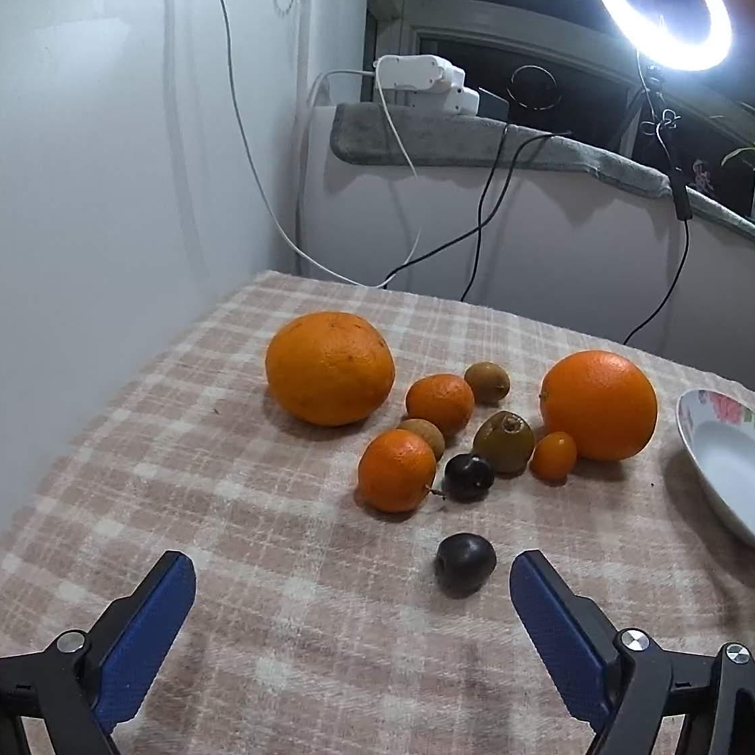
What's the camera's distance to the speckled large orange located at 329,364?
Around 20.7 centimeters
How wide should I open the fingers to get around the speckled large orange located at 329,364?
Around 7.0 centimeters
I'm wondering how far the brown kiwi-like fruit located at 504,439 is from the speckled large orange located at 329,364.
Around 9.9 centimeters
